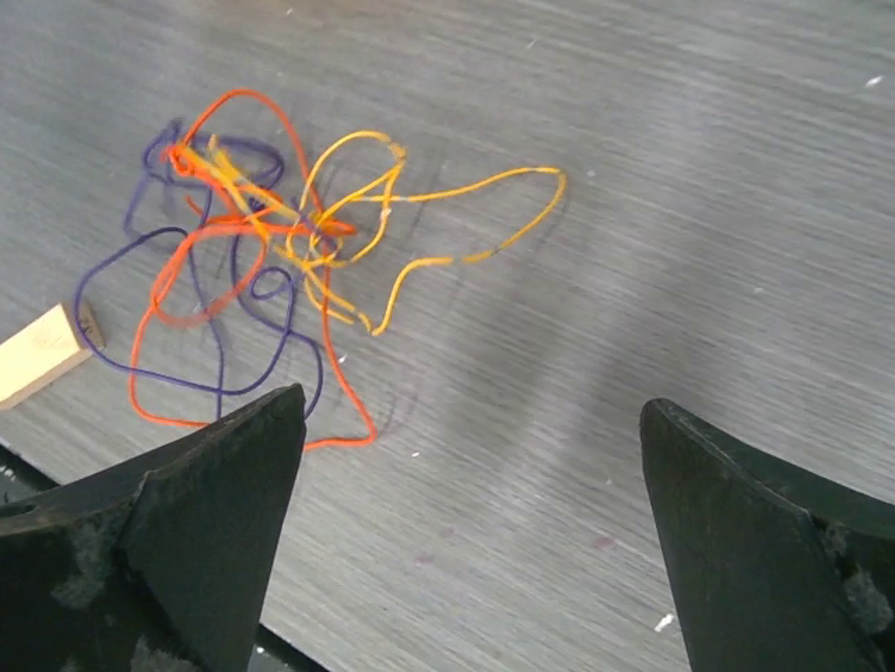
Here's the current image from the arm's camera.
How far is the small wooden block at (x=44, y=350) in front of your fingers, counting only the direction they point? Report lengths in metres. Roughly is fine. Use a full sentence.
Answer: The forward distance from the fingertips along the tool axis to the small wooden block at (x=44, y=350) is 0.09 metres.
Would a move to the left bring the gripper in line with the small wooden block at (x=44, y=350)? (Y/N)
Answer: Y
